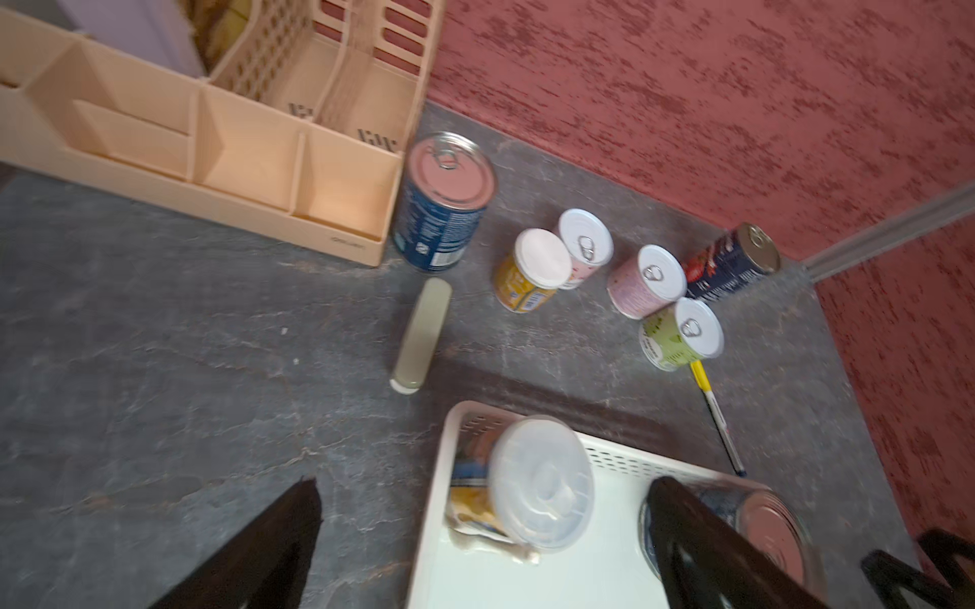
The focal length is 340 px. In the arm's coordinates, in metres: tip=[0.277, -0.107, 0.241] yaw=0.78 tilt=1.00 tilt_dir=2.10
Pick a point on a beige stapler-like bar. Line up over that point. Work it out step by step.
Beige stapler-like bar: at (422, 333)
Where the gripper would land: (382, 496)
Offset right in the picture: about 0.013 m
Offset up in the picture: about 0.125 m
Picture right, in the arm's axes = (cos(yaw), sin(yaw)) = (cos(0.78), sin(0.78)) = (0.711, 0.703)
Picture up, in the arm's axes = (-sin(yaw), cos(yaw)) = (-0.703, 0.711)
Move = offset right * picture right + offset up * picture up = 0.013 * (0.711, 0.703) + 0.125 * (-0.703, 0.711) = (-0.079, 0.098) m
Target = tip + move = (0.277, -0.107) + (-0.079, 0.098) = (0.198, -0.009) m
Length of the move = sqrt((-0.079)^2 + 0.098^2) = 0.126 m
Lined up to begin with (within 0.02 m)? 0.126 >= 0.02, so no
